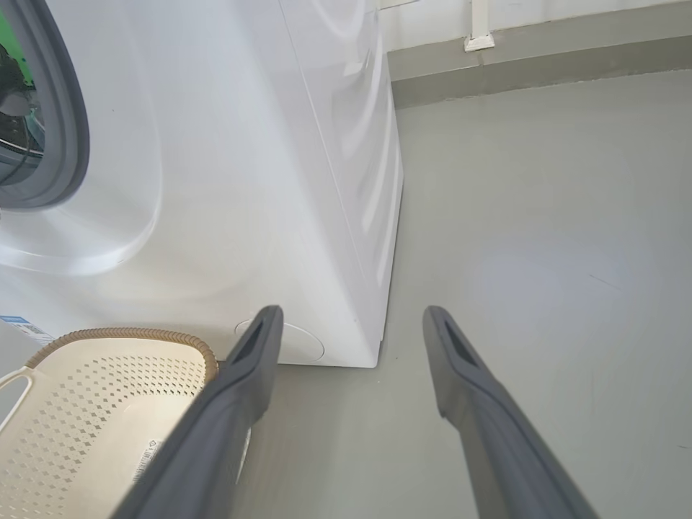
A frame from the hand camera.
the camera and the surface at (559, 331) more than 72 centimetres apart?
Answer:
No
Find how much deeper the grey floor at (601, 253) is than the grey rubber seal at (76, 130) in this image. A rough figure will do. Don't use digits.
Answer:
Twenty-one centimetres
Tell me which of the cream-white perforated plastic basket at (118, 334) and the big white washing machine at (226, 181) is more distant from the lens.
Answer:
The cream-white perforated plastic basket
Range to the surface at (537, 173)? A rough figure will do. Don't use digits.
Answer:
Fifty-eight centimetres
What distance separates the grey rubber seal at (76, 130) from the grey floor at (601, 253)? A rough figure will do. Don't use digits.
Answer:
Fifty-six centimetres
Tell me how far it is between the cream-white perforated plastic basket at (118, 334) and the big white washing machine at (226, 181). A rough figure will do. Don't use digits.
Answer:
Thirty centimetres
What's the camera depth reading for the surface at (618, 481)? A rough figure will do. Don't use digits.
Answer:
Twenty-nine centimetres
